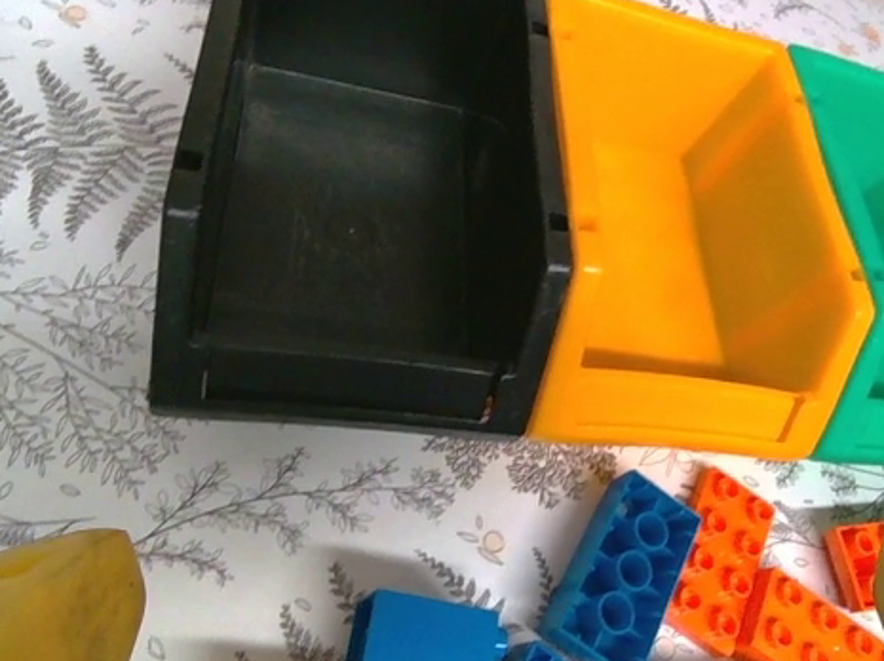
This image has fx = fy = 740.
Suppose the blue lego near <611, 599> and the yellow-orange bin near <717, 320> traded containers that were each made to measure. Which would end up not fitting, the blue lego near <611, 599> or the yellow-orange bin near <717, 320>?
(A) the yellow-orange bin
(B) the blue lego

A

After setting the jaws for the yellow-orange bin near <717, 320> and then reaching for the blue lego near <611, 599>, is the jaw gap too wide or too narrow?
(A) too narrow
(B) too wide

B

A curtain drawn across the picture starting from the right side would cover which first, the red-orange lego near <797, 637> or the blue lego near <611, 599>?
(A) the red-orange lego
(B) the blue lego

A

If you subtract the horizontal image position of the red-orange lego near <797, 637> from that of the blue lego near <611, 599>, measured from the left edge, is the result positive?
(A) no
(B) yes

A

